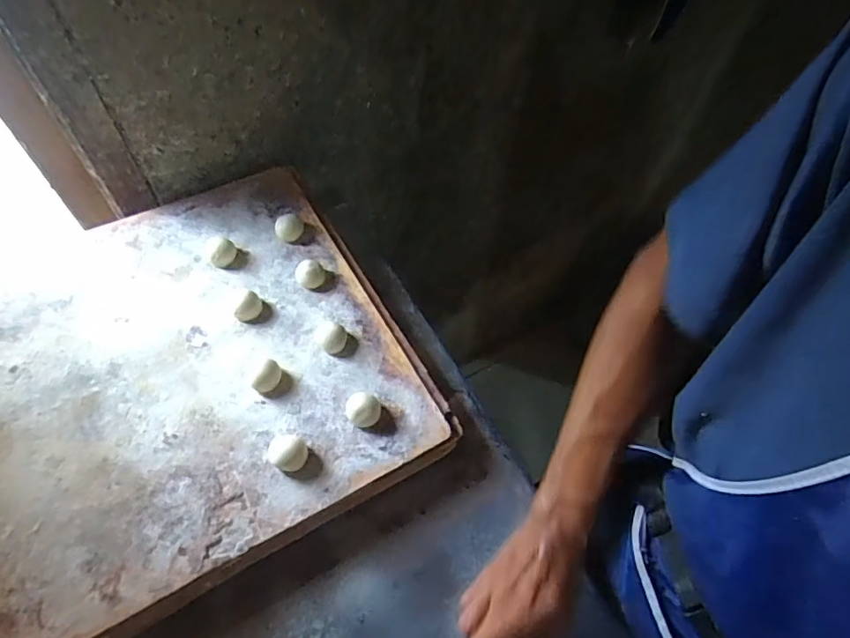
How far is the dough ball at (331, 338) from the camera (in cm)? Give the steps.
Edge pixels: (331, 321), (331, 355)
True size ≈ 3.4 cm
Apparent size = 355 - 321 = 34 px
Focal length ≈ 520 px
Depth = focal length · true size / apparent size = 520 · 3.4 / 34 = 52.0 cm
